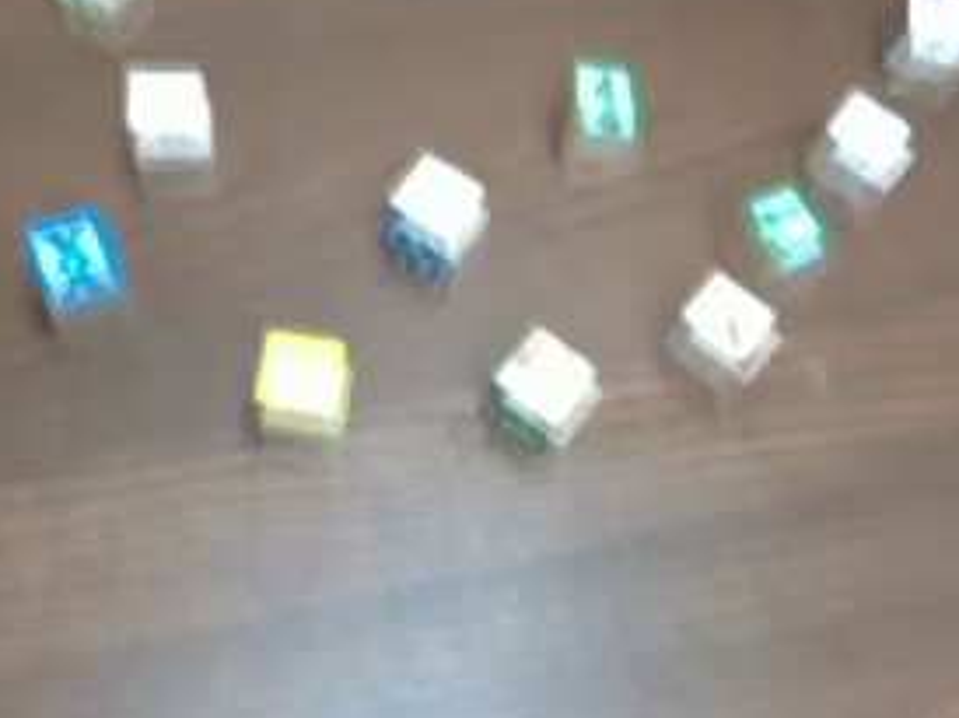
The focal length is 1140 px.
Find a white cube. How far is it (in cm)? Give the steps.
Location: (726, 341)
Opposite edges: (693, 374), (754, 297)
Size in the image = √((754 - 693)² + (374 - 297)²) = 98 px
Actual size ≈ 4.1 cm
Distance = focal length × actual size / size in the image = 1140 × 4.1 / 98 = 47.7 cm
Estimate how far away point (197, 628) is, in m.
0.41
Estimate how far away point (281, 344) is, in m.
0.42
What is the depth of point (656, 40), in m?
0.54
